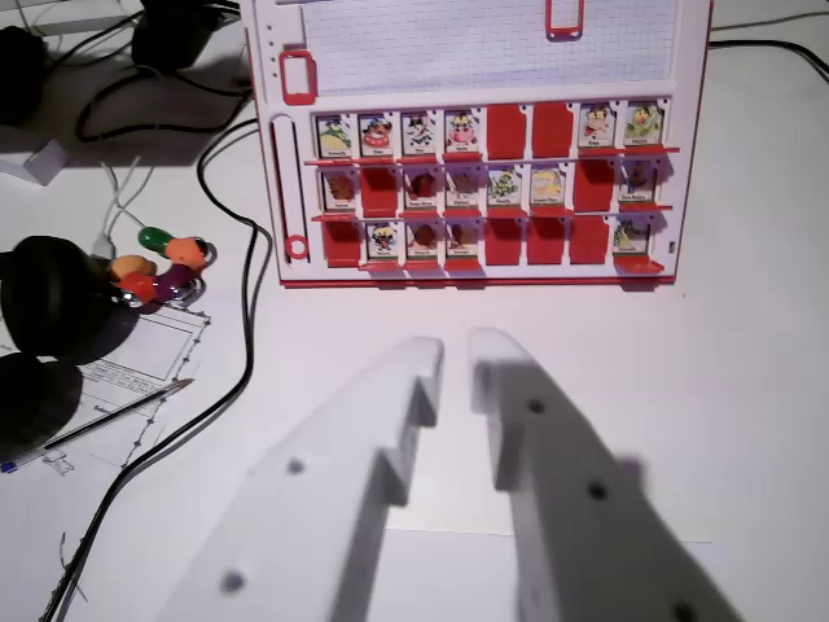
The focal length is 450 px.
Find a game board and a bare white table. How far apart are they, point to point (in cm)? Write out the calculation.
Game board: pixel (492, 143), depth ≈ 32.2 cm
Bare white table: pixel (766, 389), depth ≈ 30.2 cm
Difference across the image ≈ 25.0 cm
Depth difference = 32.2 − 30.2 = 2.0 cm
Straight-line distance = √(difference across the image² + depth difference²) = √(25.0² + 2.0²) = 25.1 cm
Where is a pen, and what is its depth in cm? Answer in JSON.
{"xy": [124, 408], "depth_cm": 33.4}
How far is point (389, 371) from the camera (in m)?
0.087
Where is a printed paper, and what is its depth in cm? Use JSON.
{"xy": [143, 363], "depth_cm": 35.3}
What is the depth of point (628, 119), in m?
0.309
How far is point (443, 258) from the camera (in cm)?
35.0
